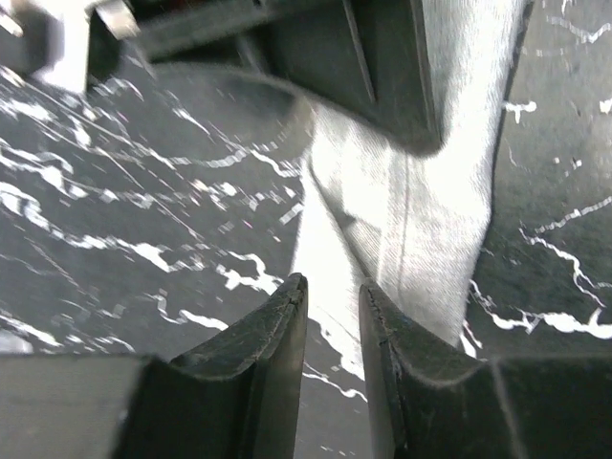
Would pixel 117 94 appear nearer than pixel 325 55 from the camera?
No

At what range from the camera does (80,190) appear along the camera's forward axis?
319 mm

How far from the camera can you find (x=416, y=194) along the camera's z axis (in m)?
0.195

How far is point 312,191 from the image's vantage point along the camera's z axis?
21.2cm

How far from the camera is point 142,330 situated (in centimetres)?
31.5

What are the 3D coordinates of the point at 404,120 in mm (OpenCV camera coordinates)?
(42, -46, 172)

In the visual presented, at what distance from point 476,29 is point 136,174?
0.746 feet

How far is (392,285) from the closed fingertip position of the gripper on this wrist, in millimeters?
69

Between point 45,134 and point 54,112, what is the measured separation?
0.020 m

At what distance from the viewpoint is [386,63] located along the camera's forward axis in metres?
0.156

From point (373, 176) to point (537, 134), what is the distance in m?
0.076

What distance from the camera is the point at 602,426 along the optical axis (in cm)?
2.9

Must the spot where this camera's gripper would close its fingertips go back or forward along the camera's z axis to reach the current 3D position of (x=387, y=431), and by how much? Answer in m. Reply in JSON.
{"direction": "back", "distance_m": 0.075}

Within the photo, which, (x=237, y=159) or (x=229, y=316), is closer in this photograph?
(x=237, y=159)

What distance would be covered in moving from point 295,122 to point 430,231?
3.74 inches

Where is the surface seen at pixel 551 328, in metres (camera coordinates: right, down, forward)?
(0.116, 0.047, 0.185)

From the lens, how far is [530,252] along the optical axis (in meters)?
0.184

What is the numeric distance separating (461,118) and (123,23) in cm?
13.6

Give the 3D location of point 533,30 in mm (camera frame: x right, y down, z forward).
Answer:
(98, -86, 169)

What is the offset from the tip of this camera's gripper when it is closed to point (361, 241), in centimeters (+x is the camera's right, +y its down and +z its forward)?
(2.0, -1.3, 6.0)

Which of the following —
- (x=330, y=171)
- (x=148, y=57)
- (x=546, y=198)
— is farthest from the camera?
(x=330, y=171)

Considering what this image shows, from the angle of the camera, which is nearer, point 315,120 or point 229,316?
point 315,120

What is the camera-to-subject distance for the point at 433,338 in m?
0.088

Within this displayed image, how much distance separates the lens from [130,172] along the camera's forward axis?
0.292m

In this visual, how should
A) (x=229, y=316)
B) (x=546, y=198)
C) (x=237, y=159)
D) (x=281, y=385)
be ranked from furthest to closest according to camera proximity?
(x=229, y=316) → (x=237, y=159) → (x=546, y=198) → (x=281, y=385)

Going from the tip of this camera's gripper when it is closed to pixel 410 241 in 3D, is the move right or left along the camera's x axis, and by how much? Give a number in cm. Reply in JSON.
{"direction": "right", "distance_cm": 4.2}

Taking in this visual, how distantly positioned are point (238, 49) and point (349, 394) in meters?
0.194
